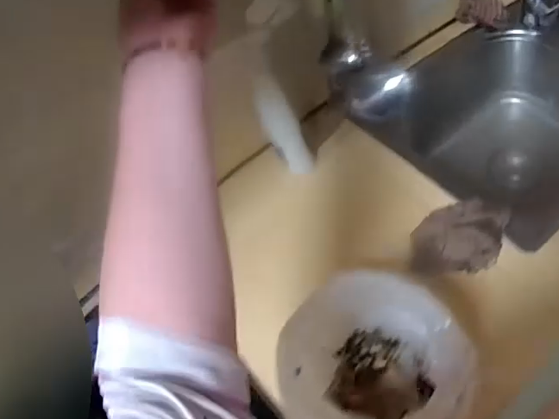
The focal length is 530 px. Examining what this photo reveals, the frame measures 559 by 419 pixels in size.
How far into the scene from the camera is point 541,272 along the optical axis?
2.047 feet

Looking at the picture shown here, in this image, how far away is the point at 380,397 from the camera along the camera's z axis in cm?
55.1

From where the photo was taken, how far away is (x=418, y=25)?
3.281 feet

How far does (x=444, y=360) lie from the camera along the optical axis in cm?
47.8

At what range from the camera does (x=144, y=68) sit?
34.5cm

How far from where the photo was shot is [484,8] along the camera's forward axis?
952mm

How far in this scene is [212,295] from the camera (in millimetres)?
329

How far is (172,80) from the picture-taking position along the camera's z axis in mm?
346
